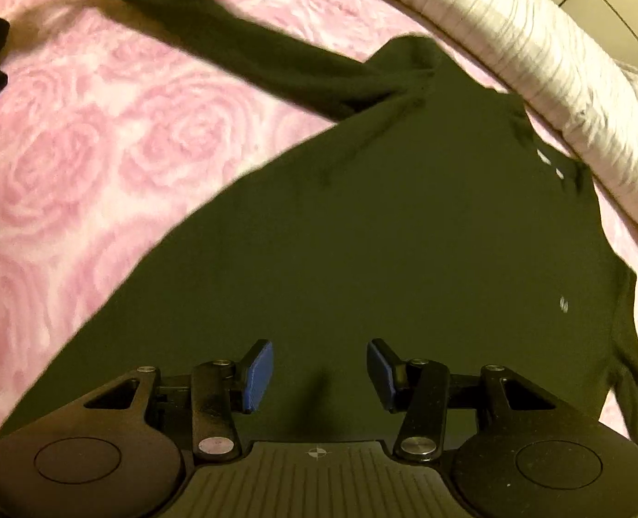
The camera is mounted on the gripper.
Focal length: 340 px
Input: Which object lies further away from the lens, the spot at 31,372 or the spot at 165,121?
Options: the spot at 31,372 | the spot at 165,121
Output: the spot at 165,121
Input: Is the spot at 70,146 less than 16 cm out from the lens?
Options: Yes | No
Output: No
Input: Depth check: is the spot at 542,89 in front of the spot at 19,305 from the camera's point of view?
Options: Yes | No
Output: No
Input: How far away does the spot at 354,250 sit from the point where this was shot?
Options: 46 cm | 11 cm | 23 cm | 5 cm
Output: 23 cm
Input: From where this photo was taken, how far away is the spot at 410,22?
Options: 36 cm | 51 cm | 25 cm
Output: 36 cm
